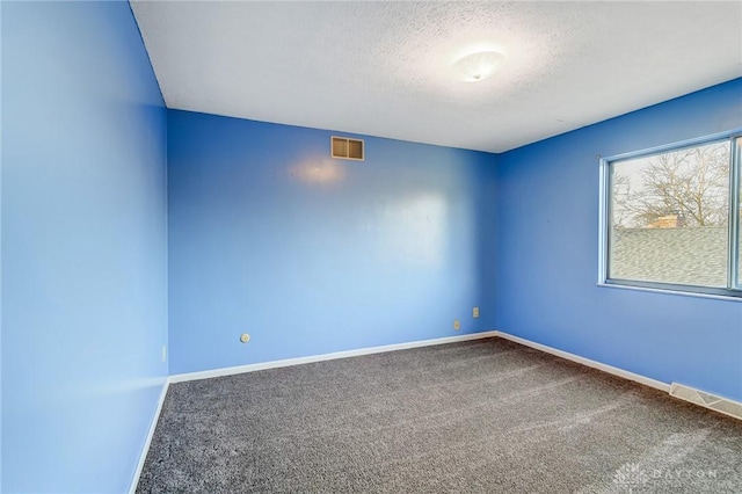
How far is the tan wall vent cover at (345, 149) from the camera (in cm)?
372.5
